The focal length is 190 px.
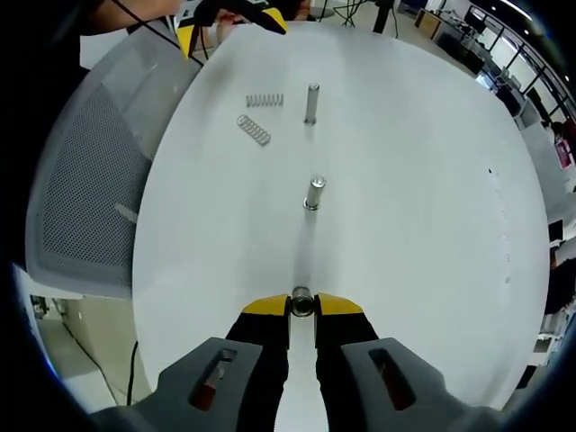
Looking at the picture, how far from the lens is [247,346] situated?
5.4cm

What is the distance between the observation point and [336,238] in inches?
7.25

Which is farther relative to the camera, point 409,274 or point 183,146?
point 183,146

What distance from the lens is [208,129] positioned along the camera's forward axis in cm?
21.9

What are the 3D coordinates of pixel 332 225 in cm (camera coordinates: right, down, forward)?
(3.7, 1.2, 18.8)

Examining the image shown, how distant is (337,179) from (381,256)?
0.308ft

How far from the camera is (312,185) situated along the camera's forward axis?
141 mm

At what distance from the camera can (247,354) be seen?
0.161 feet

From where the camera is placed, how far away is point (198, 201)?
0.627 feet

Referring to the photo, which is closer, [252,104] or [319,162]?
[319,162]

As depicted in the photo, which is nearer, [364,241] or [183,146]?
[364,241]

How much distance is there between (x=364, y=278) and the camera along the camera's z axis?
0.570 ft

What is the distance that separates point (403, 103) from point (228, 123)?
0.923ft

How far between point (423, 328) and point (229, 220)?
10.08 inches

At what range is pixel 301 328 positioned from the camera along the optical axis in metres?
0.159

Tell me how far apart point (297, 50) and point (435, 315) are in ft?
1.627

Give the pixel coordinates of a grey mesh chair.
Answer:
(91, 180)

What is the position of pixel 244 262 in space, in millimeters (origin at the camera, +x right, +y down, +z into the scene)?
(-50, 48, 176)
